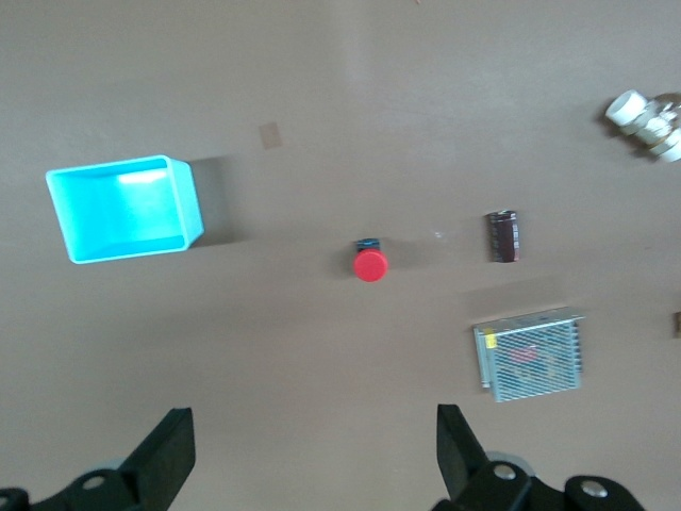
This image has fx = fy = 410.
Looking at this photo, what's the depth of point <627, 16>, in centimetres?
46.3cm

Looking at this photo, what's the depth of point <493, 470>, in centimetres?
10.5cm

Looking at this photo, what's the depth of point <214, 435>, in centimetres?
62.3cm

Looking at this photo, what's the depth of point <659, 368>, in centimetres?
56.8cm

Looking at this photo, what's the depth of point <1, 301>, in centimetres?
58.3cm

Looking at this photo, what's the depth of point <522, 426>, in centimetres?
59.9cm

